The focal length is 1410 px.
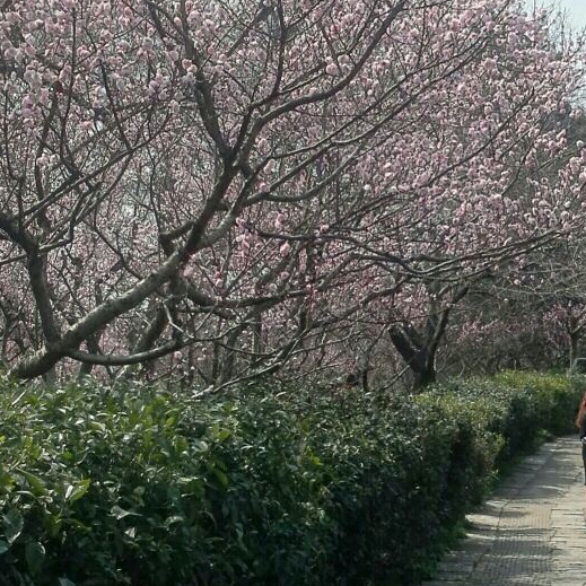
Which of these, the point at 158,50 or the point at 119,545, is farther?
the point at 158,50

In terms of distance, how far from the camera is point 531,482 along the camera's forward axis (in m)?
24.0

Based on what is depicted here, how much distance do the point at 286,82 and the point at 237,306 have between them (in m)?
1.39

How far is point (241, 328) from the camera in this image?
867 centimetres

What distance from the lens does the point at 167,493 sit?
5016 millimetres

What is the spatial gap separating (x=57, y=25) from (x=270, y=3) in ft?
3.98

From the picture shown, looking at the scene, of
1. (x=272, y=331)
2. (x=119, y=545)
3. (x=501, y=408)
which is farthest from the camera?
(x=501, y=408)

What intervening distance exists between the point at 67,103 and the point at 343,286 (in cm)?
385

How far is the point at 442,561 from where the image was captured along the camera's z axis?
13.7 m

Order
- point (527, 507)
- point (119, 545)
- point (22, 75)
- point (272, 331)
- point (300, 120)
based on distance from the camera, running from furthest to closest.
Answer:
point (527, 507)
point (272, 331)
point (300, 120)
point (22, 75)
point (119, 545)

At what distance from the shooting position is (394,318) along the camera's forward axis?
1278 cm

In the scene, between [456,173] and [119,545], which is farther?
[456,173]

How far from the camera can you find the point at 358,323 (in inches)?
507

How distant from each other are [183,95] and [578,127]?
49.0 feet

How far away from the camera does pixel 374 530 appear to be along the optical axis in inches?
370

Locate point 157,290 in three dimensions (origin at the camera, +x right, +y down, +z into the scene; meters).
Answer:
(-0.76, -0.02, 8.01)

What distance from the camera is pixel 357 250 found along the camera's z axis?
9.47m

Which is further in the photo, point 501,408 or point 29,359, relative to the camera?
point 501,408

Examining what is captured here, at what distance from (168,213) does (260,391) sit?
2092 millimetres

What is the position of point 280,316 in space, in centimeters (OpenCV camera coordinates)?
(-10, 19, 1193)

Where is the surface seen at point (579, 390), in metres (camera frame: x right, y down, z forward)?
(7.77, 2.62, 38.48)

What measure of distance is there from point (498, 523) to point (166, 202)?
28.0ft

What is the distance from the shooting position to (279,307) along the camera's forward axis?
11.6 m
